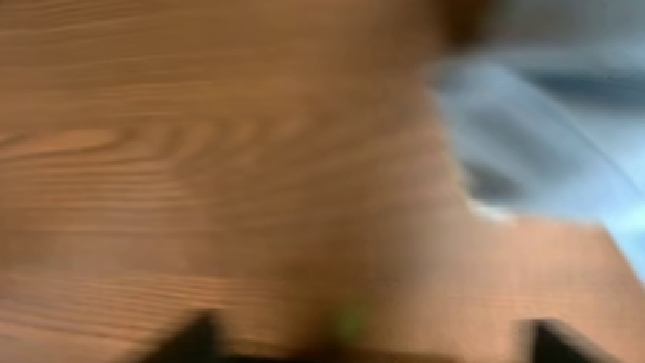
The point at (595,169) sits 9.0 inches from the camera.
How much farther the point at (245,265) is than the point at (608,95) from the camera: 5.6 inches.
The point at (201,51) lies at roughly 10.7 inches from the camera.
